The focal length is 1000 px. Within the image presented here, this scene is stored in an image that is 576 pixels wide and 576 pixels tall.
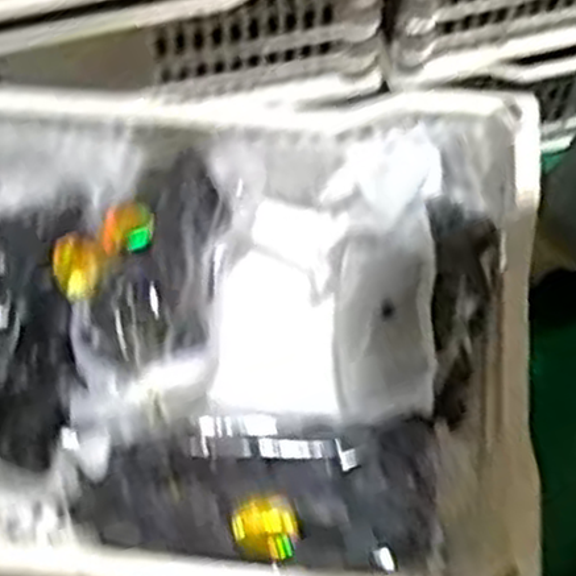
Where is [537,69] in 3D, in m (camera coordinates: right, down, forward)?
(0.224, -0.196, 0.956)

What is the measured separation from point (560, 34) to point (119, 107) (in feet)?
1.37

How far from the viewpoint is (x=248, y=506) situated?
59.2cm

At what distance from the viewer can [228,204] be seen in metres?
0.71

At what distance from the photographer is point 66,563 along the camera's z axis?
56.3 centimetres

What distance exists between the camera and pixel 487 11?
2.922 ft

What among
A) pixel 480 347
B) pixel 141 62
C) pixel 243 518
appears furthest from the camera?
pixel 141 62

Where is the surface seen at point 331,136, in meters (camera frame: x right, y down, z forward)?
(0.029, -0.104, 0.719)

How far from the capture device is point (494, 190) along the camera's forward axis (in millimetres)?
722

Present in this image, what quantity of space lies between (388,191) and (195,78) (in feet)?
0.78

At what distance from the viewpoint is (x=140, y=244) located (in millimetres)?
646

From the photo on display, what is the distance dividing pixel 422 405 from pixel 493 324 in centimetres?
8.1

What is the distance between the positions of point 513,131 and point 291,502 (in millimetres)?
295

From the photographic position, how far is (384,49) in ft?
2.94

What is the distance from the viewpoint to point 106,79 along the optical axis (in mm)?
844

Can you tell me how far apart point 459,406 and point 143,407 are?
0.732 ft

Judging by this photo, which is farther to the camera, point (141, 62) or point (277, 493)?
point (141, 62)

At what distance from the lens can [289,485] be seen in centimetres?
59.6

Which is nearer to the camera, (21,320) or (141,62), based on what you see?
(21,320)

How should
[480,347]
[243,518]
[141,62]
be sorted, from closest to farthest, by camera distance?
[243,518]
[480,347]
[141,62]

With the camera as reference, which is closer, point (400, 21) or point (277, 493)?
point (277, 493)

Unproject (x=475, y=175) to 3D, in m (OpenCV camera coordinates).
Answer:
(0.131, -0.077, 0.729)

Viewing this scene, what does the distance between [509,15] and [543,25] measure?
3.9 centimetres
